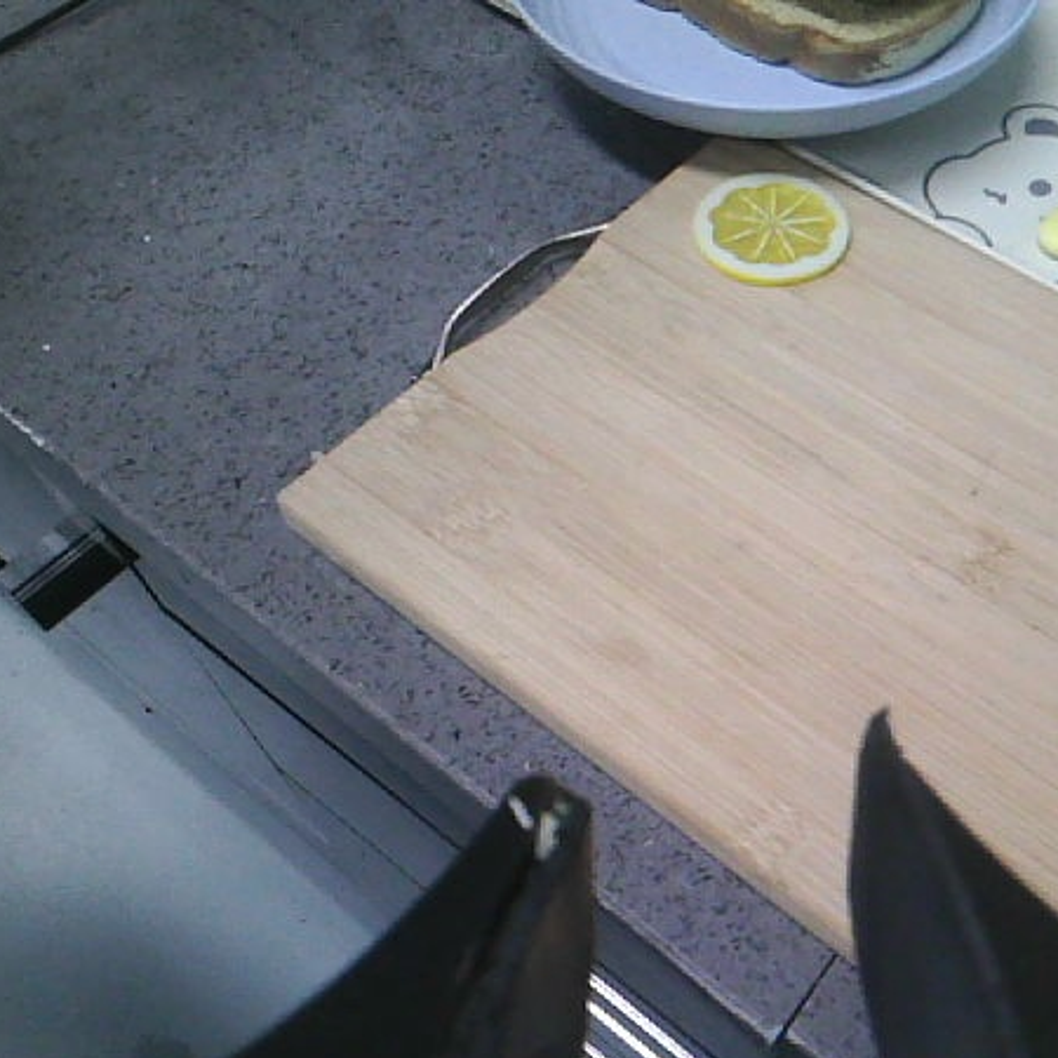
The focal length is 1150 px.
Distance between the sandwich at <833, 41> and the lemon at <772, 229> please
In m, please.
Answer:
0.090 metres
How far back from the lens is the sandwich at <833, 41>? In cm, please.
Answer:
46.0 centimetres
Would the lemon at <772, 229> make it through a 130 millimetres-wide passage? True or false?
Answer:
true
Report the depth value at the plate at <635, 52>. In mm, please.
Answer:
490 millimetres
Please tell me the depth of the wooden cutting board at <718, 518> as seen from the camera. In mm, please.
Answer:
363 millimetres
